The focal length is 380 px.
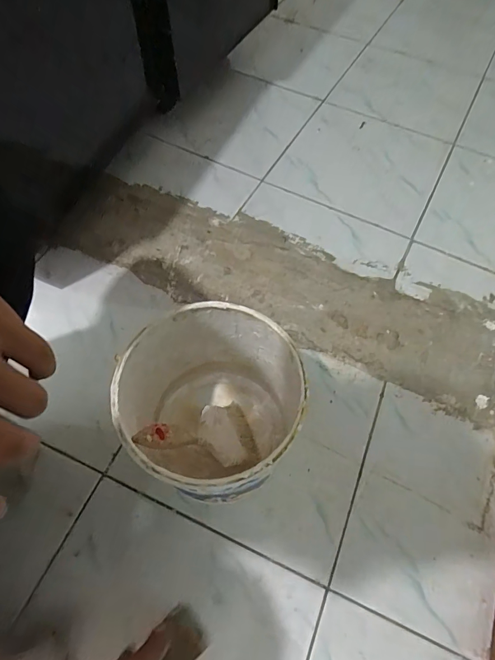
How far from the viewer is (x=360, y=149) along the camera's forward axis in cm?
76.9

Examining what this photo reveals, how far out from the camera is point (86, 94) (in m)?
0.748

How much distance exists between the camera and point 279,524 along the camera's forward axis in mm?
460

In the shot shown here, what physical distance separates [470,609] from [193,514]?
329mm

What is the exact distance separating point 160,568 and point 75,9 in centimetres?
82.1

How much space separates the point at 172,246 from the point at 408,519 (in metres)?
0.533

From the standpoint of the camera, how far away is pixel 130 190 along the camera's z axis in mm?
732

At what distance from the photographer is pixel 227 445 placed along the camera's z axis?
1.466ft

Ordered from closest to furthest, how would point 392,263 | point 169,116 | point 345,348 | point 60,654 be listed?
point 60,654 < point 345,348 < point 392,263 < point 169,116

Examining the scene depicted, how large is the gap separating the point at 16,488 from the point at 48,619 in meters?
0.148

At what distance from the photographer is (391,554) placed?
1.467 ft

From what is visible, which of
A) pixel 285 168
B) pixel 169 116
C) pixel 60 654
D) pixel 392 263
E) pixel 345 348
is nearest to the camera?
pixel 60 654

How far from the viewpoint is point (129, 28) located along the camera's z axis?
24.50 inches

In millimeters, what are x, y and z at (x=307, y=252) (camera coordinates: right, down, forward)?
(104, -134, 655)

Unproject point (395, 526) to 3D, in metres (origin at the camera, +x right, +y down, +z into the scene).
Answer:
(0.180, 0.239, 0.462)

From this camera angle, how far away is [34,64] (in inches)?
27.87

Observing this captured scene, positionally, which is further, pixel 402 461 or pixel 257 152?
pixel 257 152

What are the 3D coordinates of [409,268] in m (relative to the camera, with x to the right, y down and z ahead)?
(0.274, -0.104, 0.642)

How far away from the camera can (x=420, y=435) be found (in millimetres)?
518

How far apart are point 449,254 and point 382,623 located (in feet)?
1.852

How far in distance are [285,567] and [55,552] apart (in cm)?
26.4

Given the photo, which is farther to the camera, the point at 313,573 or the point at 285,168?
the point at 285,168
